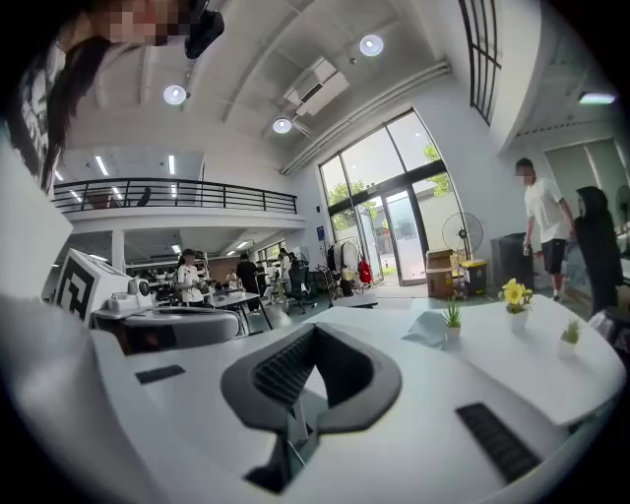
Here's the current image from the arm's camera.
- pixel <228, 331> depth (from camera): 0.1m
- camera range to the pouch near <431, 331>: 0.4m
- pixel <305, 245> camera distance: 5.1m
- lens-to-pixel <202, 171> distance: 3.2m
